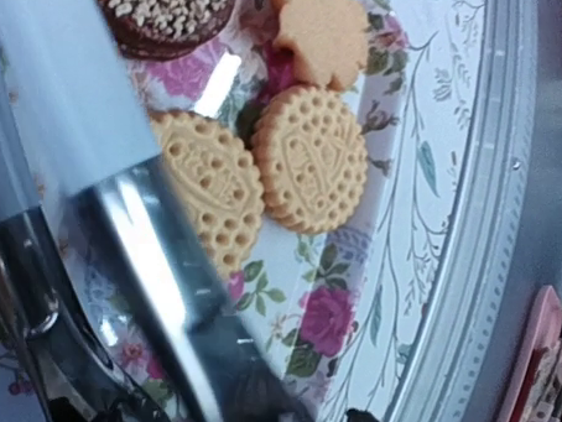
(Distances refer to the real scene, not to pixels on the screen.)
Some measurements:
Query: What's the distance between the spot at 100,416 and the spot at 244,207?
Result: 64 millimetres
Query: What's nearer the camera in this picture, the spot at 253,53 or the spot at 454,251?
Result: The spot at 253,53
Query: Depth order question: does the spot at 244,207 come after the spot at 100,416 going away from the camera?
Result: Yes
